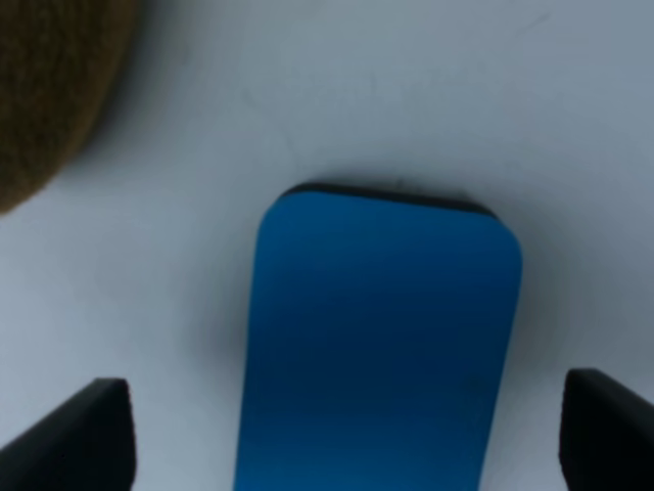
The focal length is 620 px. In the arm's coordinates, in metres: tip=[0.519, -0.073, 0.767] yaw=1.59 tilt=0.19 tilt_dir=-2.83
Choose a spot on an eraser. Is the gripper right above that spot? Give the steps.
Eraser: at (378, 339)
Spot straight below the gripper: (342, 360)
Gap right in the picture ≈ 0.008 m
Gap up in the picture ≈ 0.006 m
Picture right, in the arm's axes = (cos(yaw), sin(yaw)) = (cos(1.59), sin(1.59)) = (-0.019, 1.000)
Picture up, in the arm's axes = (-sin(yaw), cos(yaw)) = (-1.000, -0.019)
Move = gap right · picture right + gap up · picture up = 0.008 · (-0.019, 1.000) + 0.006 · (-1.000, -0.019) = (-0.006, 0.008) m
Goal = tip + move = (0.519, -0.073) + (-0.006, 0.008) = (0.513, -0.065) m
Distance to move = √((-0.006)² + 0.008²) = 0.010 m
Lined up (within 0.02 m)? 0.010 < 0.02, so yes
